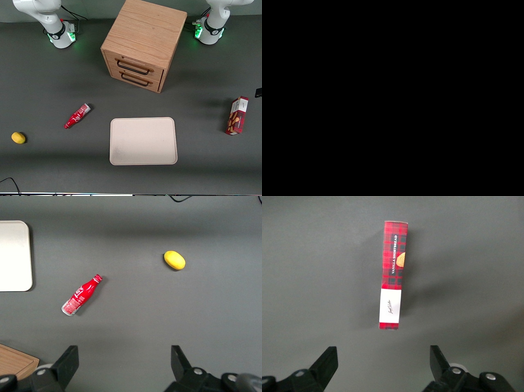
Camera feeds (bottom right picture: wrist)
depth at the box at column 393, row 274 (cm) ... 30.0
the spot at column 512, row 260 camera depth (cm) ... 39.5
camera depth of the spot at column 430, row 284 (cm) ... 40.7
